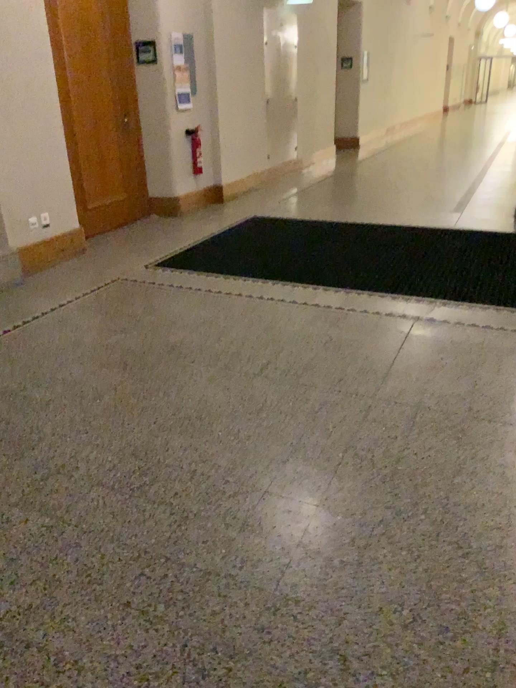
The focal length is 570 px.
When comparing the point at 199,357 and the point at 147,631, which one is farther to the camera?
the point at 199,357

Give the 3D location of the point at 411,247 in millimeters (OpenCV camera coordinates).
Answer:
(1288, -744, 4746)

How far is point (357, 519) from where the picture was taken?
1.89 m

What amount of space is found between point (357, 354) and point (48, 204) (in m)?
2.97

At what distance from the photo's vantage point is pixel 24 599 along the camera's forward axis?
5.35 ft

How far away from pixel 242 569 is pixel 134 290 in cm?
267

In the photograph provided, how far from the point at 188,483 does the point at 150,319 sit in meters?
1.63

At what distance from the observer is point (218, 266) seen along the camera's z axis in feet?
14.6

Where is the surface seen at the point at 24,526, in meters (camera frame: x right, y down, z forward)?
(-0.78, 0.63, 1.89)

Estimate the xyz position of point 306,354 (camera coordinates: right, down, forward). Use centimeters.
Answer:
(26, 10, 302)

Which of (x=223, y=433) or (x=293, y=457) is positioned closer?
(x=293, y=457)

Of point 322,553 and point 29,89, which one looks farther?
point 29,89

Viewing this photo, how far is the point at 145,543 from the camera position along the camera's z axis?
1.82m

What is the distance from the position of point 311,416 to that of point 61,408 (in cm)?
113

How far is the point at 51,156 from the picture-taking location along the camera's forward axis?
15.0ft

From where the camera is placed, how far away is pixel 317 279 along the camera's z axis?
4.13 meters

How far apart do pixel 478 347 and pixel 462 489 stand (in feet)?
4.10

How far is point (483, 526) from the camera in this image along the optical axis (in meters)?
1.84

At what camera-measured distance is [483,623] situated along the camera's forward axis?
4.99ft

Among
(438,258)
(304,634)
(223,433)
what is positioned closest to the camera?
(304,634)

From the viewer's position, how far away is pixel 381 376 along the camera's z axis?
9.13 feet

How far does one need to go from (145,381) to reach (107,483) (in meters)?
0.78

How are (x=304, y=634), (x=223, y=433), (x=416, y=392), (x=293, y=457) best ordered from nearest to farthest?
(x=304, y=634)
(x=293, y=457)
(x=223, y=433)
(x=416, y=392)
